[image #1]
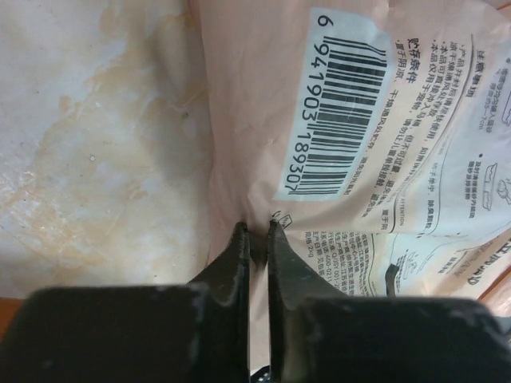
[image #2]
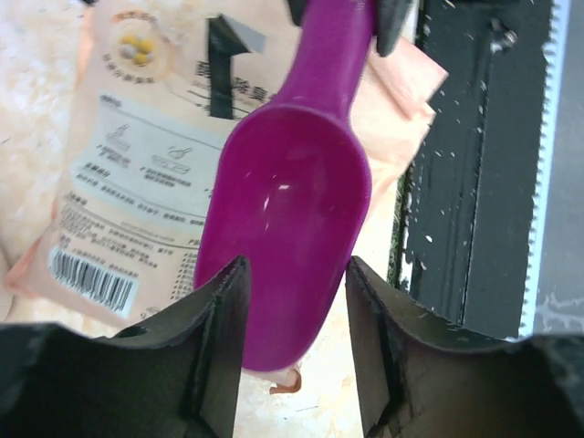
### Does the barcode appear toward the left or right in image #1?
Right

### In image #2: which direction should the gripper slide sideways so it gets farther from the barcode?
Right

